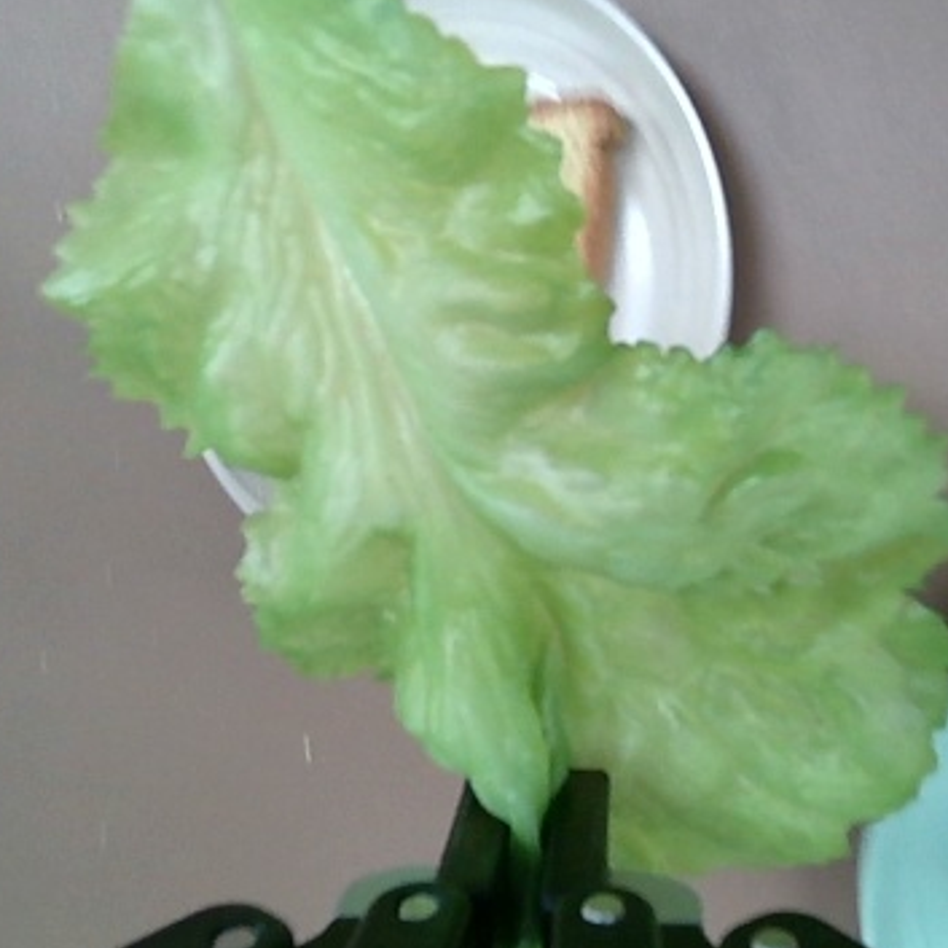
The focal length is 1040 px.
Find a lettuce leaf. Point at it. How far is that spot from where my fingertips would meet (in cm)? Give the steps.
Where the fingertips would meet: pixel (543, 835), depth ≈ 16.4 cm
Lettuce leaf: pixel (637, 559), depth ≈ 13.9 cm
Forward = object depth − fingertip depth = 13.9 − 16.4 = -2.5 cm
Right of the fingertips ≈ 1.4 cm
Down from the fingertips ≈ -4.6 cm
Total distance = √(forward² + right² + down²) = √((-2.5)² + 1.4² + (-4.6)²) = 5.4 cm
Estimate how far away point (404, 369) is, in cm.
13.1
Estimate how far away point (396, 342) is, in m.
0.129
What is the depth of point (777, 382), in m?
0.139
